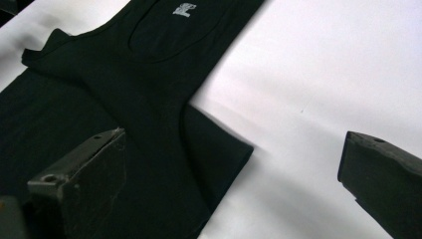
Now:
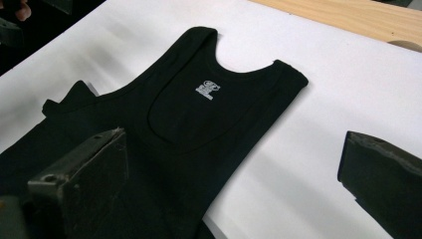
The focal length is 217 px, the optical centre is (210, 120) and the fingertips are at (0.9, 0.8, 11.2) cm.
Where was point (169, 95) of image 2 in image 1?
[148, 22]
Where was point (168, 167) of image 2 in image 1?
[152, 74]
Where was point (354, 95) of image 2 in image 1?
out of view
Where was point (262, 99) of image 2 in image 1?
[237, 4]
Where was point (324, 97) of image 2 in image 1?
out of view
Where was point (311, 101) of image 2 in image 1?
out of view
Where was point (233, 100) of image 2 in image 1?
[209, 11]
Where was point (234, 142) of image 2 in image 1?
[213, 42]
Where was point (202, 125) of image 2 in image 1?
[182, 37]
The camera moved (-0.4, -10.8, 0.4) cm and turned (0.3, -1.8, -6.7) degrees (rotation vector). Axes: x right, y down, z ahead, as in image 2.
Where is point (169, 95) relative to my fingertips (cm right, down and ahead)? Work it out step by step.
Match in image 1: (148, 22)
Lens distortion: small
With the camera's turn undone = (148, 22) rotated by (-0.3, 1.8, 6.7) degrees = (167, 18)
Parallax in y = 18 − 95 = -77 px
Pixels from centre = 18 − 120 = -102 px
Depth = (focal length × move down − pixels from centre × move ahead) ÷ parallax = (217 × (-10.8) − (-102) × 0.4) ÷ (-77) = (-2343.6 − (-40.8)) ÷ (-77) = -2302.8 ÷ (-77) = 29.9 cm
Right of the camera = (x − centre x) × depth ÷ focal length = (169 − 210) × 29.9 ÷ 217 = -5.6 cm
Down from the camera = (y − centre y) × depth ÷ focal length = (95 − 120) × 29.9 ÷ 217 = -3.4 cm
Offset = (right, down, depth) − fingertips = (-5.6, -3.4, 29.9) − (0.9, 0.8, 11.2) = (-6.5, -4.2, 18.7) cm
Between the fingers? no
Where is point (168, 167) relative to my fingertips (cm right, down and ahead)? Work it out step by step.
Match in image 1: (152, 74)
Lens distortion: small
With the camera's turn undone = (152, 74) rotated by (-0.3, 1.8, 6.7) degrees = (165, 70)
Parallax in y = 70 − 167 = -97 px
Pixels from centre = 70 − 120 = -50 px
Depth = (focal length × move down − pixels from centre × move ahead) ÷ parallax = (217 × (-10.8) − (-50) × 0.4) ÷ (-97) = (-2343.6 − (-20)) ÷ (-97) = -2323.6 ÷ (-97) = 24.0 cm
Right of the camera = (x − centre x) × depth ÷ focal length = (168 − 210) × 24.0 ÷ 217 = -4.6 cm
Down from the camera = (y − centre y) × depth ÷ focal length = (167 − 120) × 24.0 ÷ 217 = 5.2 cm
Offset = (right, down, depth) − fingertips = (-4.6, 5.2, 24.0) − (0.9, 0.8, 11.2) = (-5.5, 4.4, 12.8) cm
Between the fingers? no
